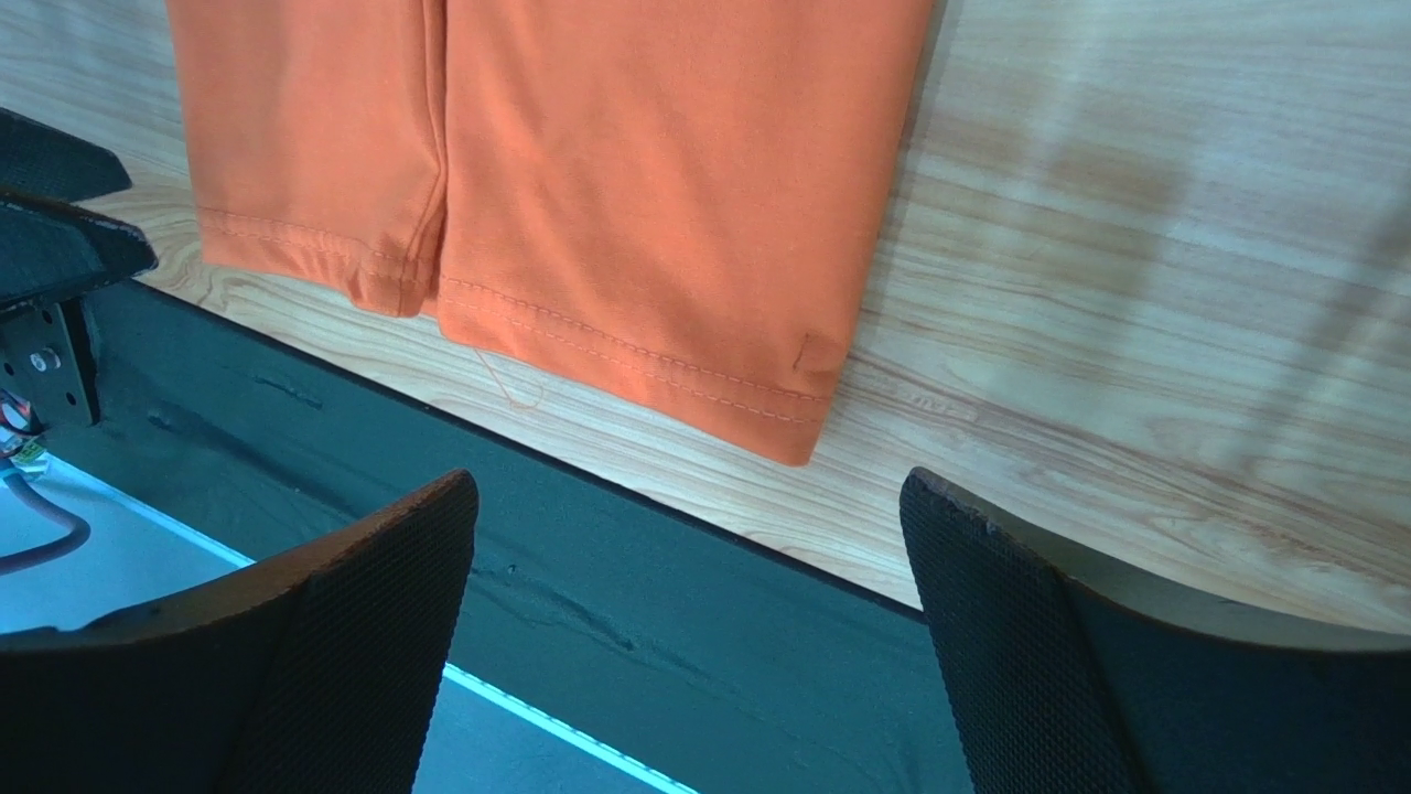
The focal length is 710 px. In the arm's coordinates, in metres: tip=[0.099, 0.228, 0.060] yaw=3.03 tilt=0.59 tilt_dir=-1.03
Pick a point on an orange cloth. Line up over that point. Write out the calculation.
Orange cloth: pixel (590, 169)
Spot straight below the gripper: (749, 407)
Error right in the image ≈ -0.047 m
Error up in the image ≈ 0.056 m
Image right, in the arm's axes = (cos(yaw), sin(yaw)) = (cos(3.03), sin(3.03)) = (-0.994, 0.111)
Image up, in the arm's axes = (-sin(yaw), cos(yaw)) = (-0.111, -0.994)
Move = error right × image right + error up × image up = -0.047 × (-0.994, 0.111) + 0.056 × (-0.111, -0.994) = (0.041, -0.061) m
New position = tip + move = (0.099, 0.228) + (0.041, -0.061) = (0.140, 0.167) m
Distance to move = √(0.041² + (-0.061)²) = 0.073 m
Lined up before moving (within 0.02 m)? 0.073 ≥ 0.02, so no
